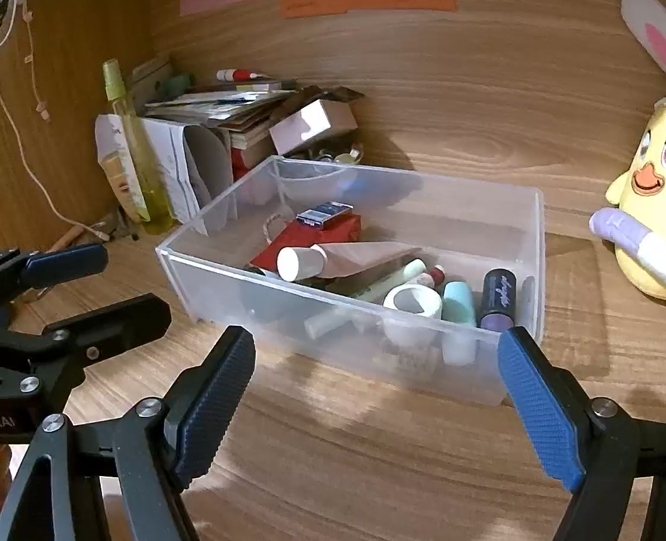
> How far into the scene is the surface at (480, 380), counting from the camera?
19.3 cm
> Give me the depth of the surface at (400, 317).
18.4 cm
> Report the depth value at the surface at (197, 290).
26.6 cm
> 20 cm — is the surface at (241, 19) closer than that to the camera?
no
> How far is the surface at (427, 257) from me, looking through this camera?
32.7 cm
